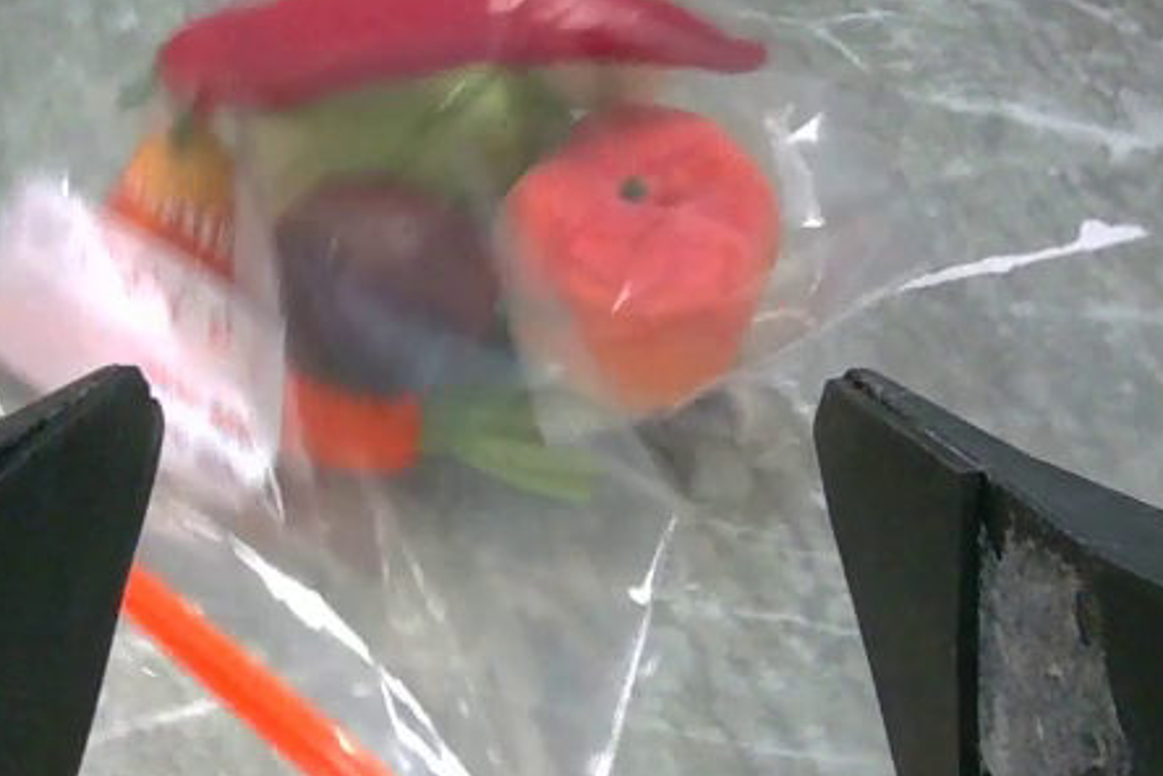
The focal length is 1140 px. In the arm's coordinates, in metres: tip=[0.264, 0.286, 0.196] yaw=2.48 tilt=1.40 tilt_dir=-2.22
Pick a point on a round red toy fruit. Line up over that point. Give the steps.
Round red toy fruit: pixel (641, 231)
Where the gripper would land: (551, 670)
Gap right in the image ≈ 0.028 m
Gap up in the image ≈ 0.088 m
Image right, in the arm's axes = (cos(yaw), sin(yaw)) = (cos(2.48), sin(2.48)) = (-0.789, 0.614)
Image up, in the arm's axes = (-sin(yaw), cos(yaw)) = (-0.614, -0.789)
Move = gap right * image right + gap up * image up = 0.028 * (-0.789, 0.614) + 0.088 * (-0.614, -0.789) = (-0.076, -0.052) m
Goal = tip + move = (0.264, 0.286) + (-0.076, -0.052) = (0.188, 0.234) m
Distance to move = sqrt((-0.076)^2 + (-0.052)^2) = 0.092 m
Lined up before the move (within 0.02 m)? 0.092 >= 0.02, so no
